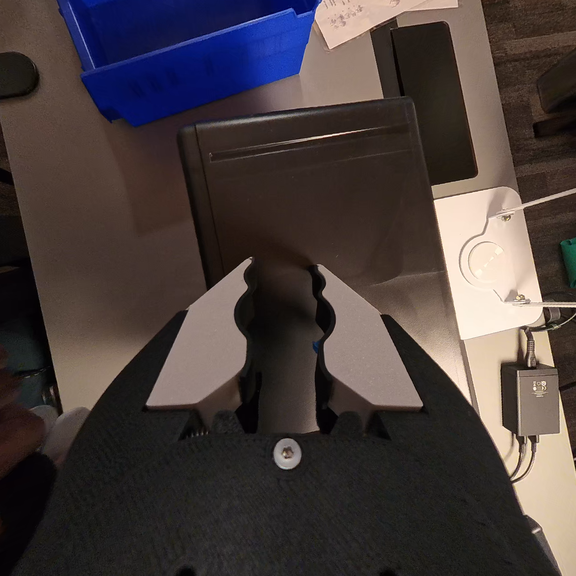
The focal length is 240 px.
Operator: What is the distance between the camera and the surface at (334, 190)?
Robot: 158 mm
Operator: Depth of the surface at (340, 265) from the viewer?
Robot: 160 mm
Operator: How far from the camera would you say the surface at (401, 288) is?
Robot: 163 mm
